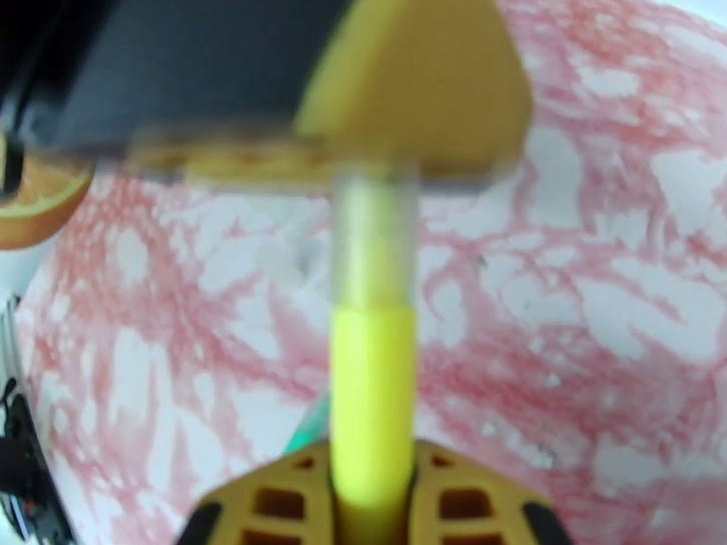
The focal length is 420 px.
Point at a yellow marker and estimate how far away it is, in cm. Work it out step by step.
Location: (380, 339)
Endpoints: (331, 374), (414, 375)
Span in the image = √((414 - 331)² + (375 - 374)²) = 83 px
Physical span ≈ 1.4 cm
Depth = focal length × physical span / span in the image = 420 × 1.4 / 83 = 7.1 cm
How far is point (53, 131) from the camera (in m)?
0.04
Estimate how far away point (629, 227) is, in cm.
19.4
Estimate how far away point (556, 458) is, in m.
0.16
